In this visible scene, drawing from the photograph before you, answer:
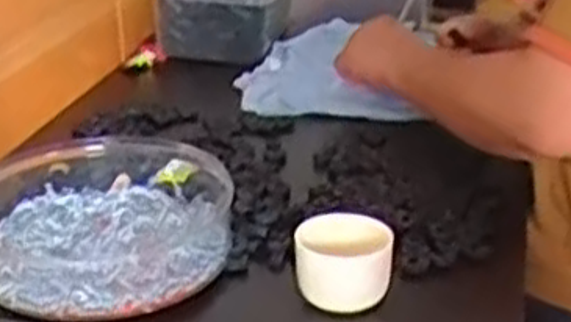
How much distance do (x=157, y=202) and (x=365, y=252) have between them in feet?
0.63

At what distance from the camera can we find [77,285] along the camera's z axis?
27.53 inches

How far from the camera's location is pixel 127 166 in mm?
885

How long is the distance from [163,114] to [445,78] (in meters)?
0.32

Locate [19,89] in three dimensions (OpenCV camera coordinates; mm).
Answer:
(-343, -92, 1279)

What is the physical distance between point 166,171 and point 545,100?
33.0 cm

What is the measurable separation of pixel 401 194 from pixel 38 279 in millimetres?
329

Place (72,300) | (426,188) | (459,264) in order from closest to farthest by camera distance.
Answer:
1. (72,300)
2. (459,264)
3. (426,188)

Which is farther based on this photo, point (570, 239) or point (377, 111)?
point (377, 111)

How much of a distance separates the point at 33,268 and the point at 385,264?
0.25 meters

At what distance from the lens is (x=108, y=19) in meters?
1.24

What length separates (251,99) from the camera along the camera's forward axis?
1.08 m

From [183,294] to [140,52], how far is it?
62.6cm

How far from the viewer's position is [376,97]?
3.562ft

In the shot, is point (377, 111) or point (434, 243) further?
point (377, 111)

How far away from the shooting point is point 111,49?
1258mm

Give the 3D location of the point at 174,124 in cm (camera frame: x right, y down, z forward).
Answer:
(-11.9, -3.9, 107.1)

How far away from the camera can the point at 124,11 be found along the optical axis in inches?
49.15

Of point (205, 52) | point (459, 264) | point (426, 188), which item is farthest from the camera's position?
point (205, 52)

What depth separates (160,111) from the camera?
107.6 centimetres

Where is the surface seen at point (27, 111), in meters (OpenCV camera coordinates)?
(-0.337, -0.064, 1.294)

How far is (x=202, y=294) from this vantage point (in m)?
0.74
